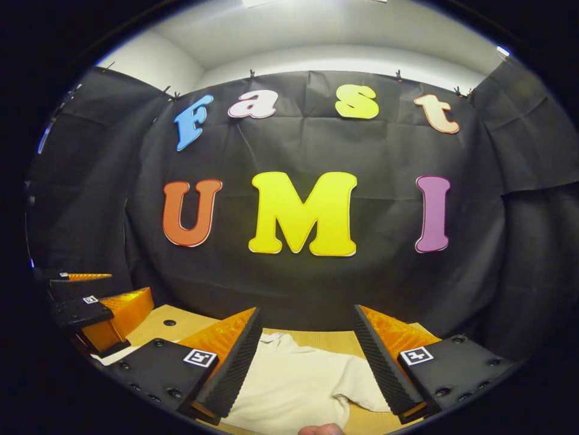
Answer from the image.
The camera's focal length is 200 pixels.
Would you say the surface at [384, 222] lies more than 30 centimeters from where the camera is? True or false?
true

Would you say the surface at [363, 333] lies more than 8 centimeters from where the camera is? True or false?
true

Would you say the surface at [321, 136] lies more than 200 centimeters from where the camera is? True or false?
false

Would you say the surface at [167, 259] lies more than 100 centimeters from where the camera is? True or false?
false

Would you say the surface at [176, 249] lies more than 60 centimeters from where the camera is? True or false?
true

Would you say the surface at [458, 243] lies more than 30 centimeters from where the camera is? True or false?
true

